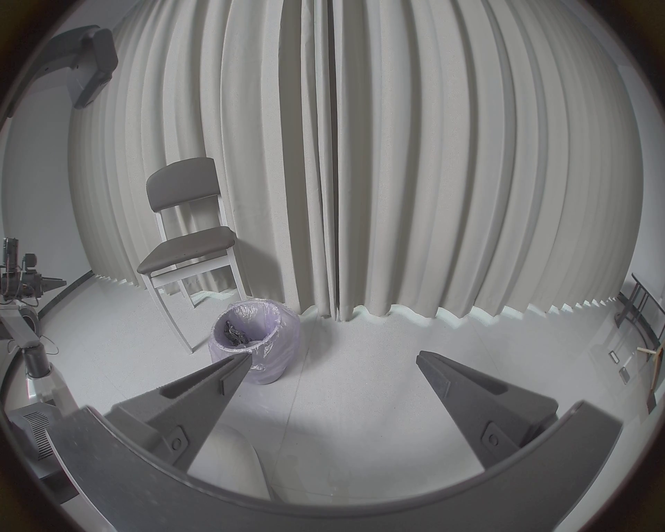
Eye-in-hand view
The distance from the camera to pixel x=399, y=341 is 71 centimeters.
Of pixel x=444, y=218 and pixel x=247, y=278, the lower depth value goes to pixel x=444, y=218.
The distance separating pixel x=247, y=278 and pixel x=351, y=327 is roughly 53 centimeters.
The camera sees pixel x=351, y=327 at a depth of 80 centimeters.
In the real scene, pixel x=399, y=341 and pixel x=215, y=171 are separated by 117 centimeters, point to point.
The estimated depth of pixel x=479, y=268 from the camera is 62 centimeters.
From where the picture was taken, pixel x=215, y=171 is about 72 centimeters away.
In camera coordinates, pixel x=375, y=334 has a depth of 76 centimeters.
